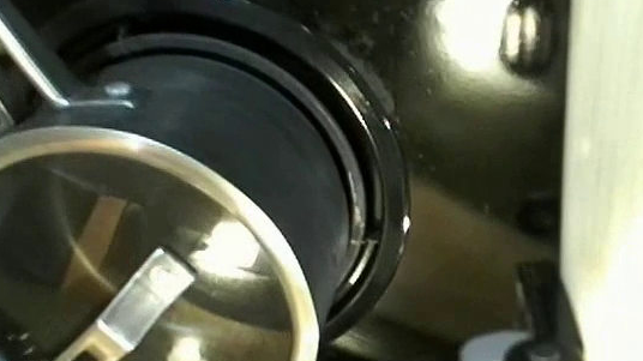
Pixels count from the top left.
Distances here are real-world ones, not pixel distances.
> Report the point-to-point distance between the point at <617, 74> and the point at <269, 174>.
10.5 in
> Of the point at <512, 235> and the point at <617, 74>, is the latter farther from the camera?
no
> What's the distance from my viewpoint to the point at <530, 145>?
18.4 in
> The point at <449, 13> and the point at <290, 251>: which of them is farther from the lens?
the point at <449, 13>
